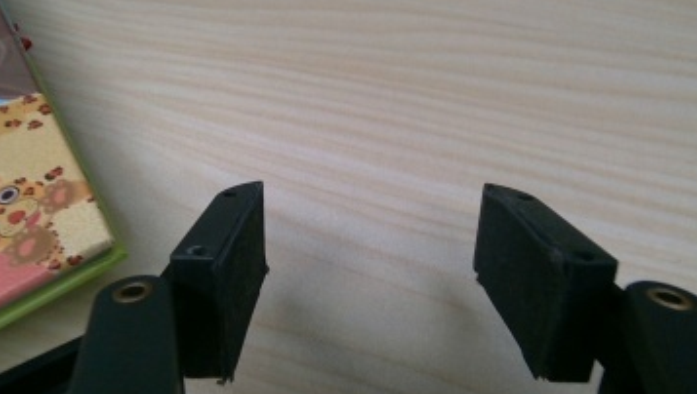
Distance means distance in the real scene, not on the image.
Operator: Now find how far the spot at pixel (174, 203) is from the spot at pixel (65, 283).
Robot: roughly 4.3 cm
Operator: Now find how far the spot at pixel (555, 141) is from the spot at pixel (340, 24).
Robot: roughly 9.7 cm
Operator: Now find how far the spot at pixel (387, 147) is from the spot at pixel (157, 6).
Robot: roughly 12.7 cm
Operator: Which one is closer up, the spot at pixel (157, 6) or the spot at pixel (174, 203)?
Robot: the spot at pixel (174, 203)
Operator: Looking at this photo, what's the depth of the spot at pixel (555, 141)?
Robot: roughly 14.5 cm
